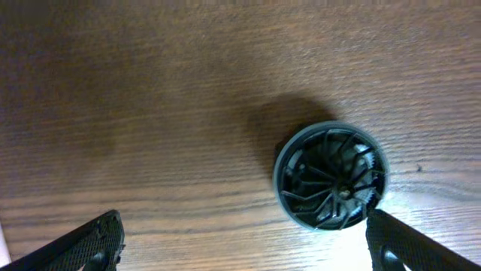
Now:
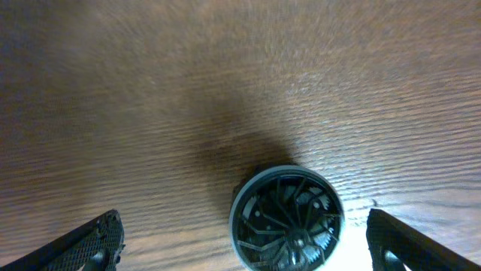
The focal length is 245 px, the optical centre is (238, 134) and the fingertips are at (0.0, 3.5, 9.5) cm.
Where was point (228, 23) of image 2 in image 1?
out of view
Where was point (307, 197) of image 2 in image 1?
[353, 153]
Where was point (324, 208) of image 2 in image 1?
[369, 165]
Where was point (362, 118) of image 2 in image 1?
[416, 79]
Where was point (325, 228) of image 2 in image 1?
[369, 185]
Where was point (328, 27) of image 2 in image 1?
out of view
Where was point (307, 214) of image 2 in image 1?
[353, 169]
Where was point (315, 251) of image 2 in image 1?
[357, 205]
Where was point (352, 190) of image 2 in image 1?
[396, 154]
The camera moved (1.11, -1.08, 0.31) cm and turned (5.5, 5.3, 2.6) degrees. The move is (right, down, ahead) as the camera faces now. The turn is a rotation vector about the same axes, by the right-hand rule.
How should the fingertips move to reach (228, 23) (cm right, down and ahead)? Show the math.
Same point in image 1: out of view, so can't triangulate
Depth by eye ≈ 12.3 cm
Right of the camera = (x - centre x) · depth / focal length = (228 - 238) · 12.3 / 245 = -0.5 cm
Down from the camera = (y - centre y) · depth / focal length = (23 - 134) · 12.3 / 245 = -5.6 cm
Offset = (right, down, depth) - fingertips = (-0.5, -5.6, 12.3) - (0.0, 3.5, 9.5) = (-0.5, -9.1, 2.8) cm
Between the fingers? no
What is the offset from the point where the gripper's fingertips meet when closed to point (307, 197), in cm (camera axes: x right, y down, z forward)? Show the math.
Same point in image 1: (353, 153)
Lens distortion: small
With the camera's turn undone = (353, 153) rotated by (-5.5, -5.3, -2.6) degrees = (329, 171)
Shift in y = 171 - 197 = -26 px
Pixels from centre = 171 - 134 = 37 px
Depth = (focal length · move down - pixels from centre · move ahead) / shift = (245 · (-1.08) - 37 · 0.31) / (-26) = (-264.6 - 11.47) / (-26) = -276.07 / (-26) = 10.6 cm
Right of the camera = (x - centre x) · depth / focal length = (307 - 238) · 10.6 / 245 = 3.0 cm
Down from the camera = (y - centre y) · depth / focal length = (197 - 134) · 10.6 / 245 = 2.7 cm
Offset = (right, down, depth) - fingertips = (3.0, 2.7, 10.6) - (0.0, 3.5, 9.5) = (3.0, -0.8, 1.1) cm
Between the fingers? maybe
